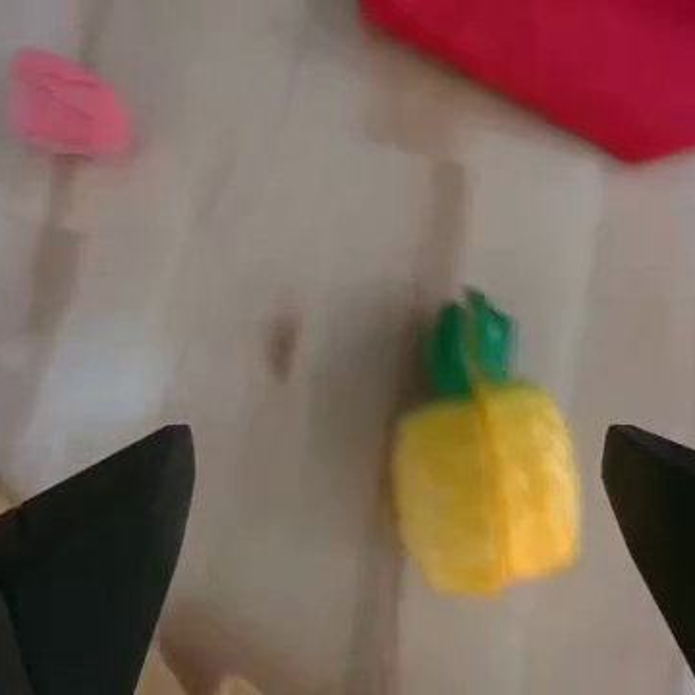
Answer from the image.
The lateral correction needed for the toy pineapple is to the right.
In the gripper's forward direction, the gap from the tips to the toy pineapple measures 0.035m.
